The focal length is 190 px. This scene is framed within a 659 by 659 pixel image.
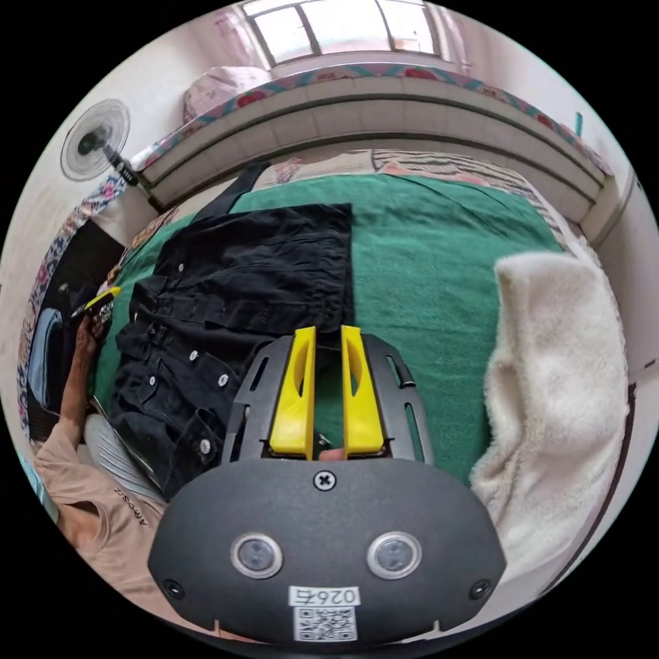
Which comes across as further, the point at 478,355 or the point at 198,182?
the point at 198,182

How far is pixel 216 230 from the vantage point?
0.38m

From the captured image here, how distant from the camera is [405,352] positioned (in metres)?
0.25

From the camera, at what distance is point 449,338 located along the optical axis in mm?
238

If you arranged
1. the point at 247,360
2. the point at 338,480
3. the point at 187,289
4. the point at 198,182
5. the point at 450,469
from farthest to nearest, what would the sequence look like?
the point at 198,182, the point at 187,289, the point at 247,360, the point at 450,469, the point at 338,480

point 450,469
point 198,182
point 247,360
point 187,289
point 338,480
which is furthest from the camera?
point 198,182

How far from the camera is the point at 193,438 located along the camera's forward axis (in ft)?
0.66

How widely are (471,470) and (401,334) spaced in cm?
21.4

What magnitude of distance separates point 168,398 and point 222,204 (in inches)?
22.20

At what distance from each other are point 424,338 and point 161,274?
2.241 feet

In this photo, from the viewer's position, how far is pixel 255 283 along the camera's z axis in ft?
1.02

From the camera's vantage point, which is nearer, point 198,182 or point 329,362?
point 329,362

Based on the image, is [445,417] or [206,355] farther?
[206,355]

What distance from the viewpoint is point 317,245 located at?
318mm

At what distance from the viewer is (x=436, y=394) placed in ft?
0.72

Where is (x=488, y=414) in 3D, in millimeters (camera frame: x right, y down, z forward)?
(203, 104, 188)

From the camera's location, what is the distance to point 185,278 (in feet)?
1.31

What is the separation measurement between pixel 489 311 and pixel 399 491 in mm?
303

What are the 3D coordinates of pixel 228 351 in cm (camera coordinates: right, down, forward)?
(-17.1, 2.9, 29.4)

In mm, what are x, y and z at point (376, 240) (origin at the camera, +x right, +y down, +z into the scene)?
(80, -167, 318)

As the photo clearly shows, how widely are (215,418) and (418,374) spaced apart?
0.28 metres

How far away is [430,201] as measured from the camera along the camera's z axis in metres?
0.32

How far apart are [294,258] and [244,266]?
9.9cm
